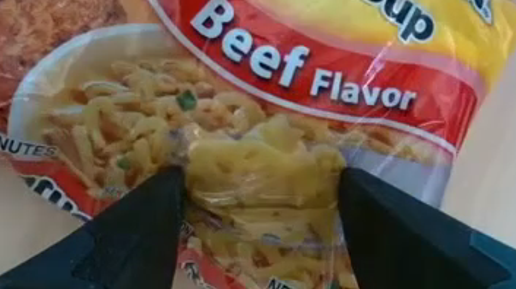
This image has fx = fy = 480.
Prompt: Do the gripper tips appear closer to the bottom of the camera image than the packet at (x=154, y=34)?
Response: Yes.

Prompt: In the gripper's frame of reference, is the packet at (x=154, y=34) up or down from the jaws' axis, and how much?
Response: You'd move 3.4 centimetres up.

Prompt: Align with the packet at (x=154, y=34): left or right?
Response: Going by the photo, left.

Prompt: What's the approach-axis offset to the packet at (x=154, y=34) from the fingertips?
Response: About 0.9 centimetres along the axis.

